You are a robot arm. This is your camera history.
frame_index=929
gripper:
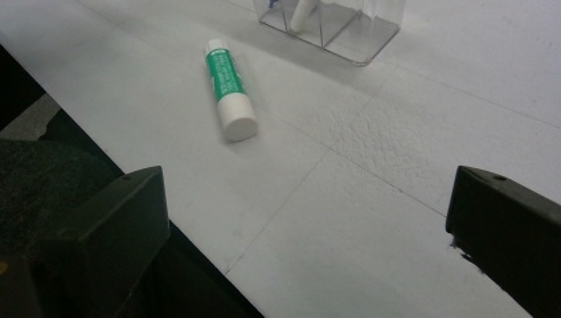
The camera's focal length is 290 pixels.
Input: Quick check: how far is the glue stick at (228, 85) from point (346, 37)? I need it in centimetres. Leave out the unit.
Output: 11.0
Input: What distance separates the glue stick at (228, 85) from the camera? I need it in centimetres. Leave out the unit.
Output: 21.9
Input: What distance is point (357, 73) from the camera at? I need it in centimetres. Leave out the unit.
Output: 23.4
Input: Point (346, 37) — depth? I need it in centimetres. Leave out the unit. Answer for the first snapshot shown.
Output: 24.4
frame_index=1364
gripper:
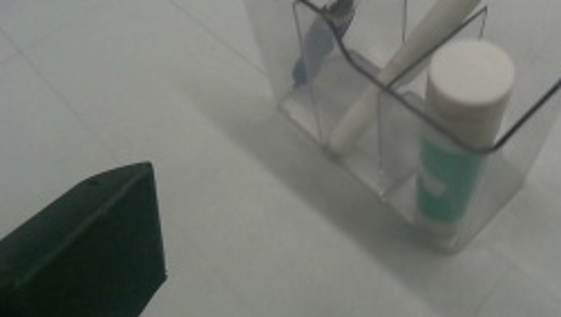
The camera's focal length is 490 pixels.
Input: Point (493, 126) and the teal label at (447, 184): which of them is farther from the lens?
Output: teal label at (447, 184)
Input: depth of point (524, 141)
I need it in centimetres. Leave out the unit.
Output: 15.8
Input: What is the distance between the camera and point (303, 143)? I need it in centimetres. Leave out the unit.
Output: 25.6
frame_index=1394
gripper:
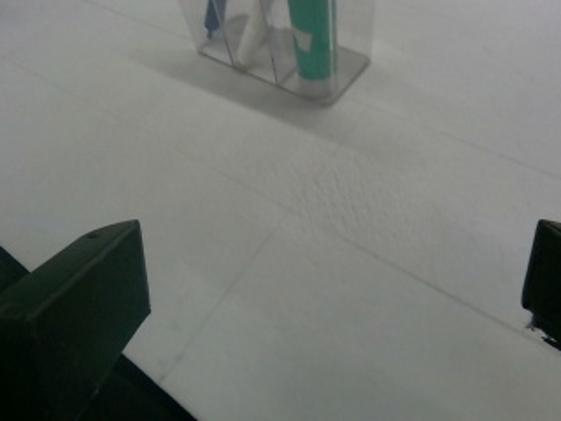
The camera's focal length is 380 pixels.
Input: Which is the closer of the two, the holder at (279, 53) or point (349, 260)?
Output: point (349, 260)
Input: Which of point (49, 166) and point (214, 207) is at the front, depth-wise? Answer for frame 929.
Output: point (214, 207)
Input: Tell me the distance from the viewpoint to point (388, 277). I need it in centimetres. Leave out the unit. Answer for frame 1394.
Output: 18.9
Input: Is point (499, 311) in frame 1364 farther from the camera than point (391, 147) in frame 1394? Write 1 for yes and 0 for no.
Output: 0
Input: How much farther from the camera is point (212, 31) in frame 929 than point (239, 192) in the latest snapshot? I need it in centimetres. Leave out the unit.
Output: 6.8
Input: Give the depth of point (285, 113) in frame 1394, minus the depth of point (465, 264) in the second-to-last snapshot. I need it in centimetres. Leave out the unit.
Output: 5.0
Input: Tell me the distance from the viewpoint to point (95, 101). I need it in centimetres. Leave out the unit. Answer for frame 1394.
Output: 29.2
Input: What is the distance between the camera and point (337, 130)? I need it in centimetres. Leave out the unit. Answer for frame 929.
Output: 21.1
